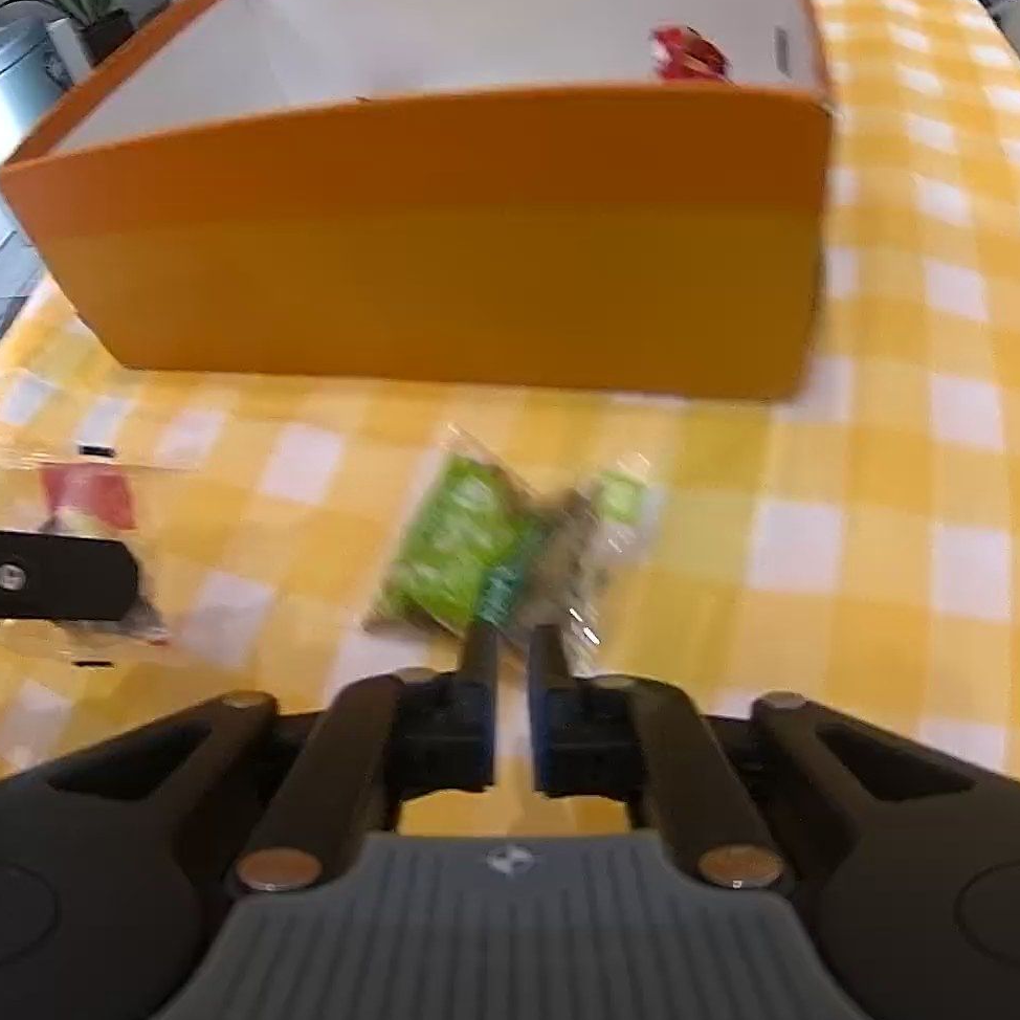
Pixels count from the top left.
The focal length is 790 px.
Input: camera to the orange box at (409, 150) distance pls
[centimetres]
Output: 20.2 centimetres.
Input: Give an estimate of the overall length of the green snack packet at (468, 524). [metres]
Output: 0.051 metres.
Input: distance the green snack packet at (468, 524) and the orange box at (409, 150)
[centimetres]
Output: 10.5 centimetres.
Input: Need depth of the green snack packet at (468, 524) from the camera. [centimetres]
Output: 21.8 centimetres.
